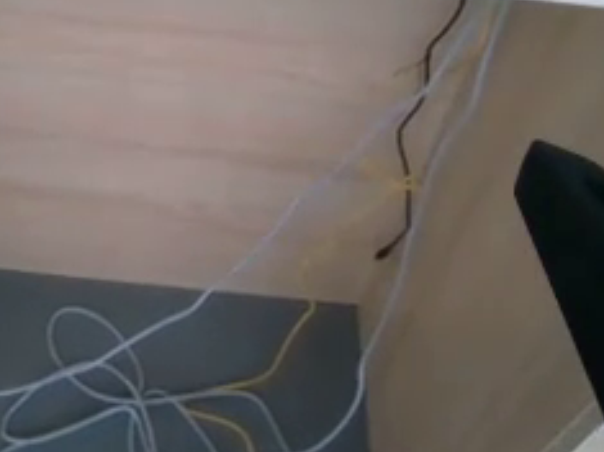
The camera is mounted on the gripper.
The distance between the camera and point <389, 111> comes out to one hundred nine centimetres.
From the lens, point <170, 157> is about one hundred thirteen centimetres away.
Point <88, 44> appears at a camera distance of ninety-nine centimetres.
The direct distance between point <291, 309> and point <145, 407> works out to twenty-eight centimetres.
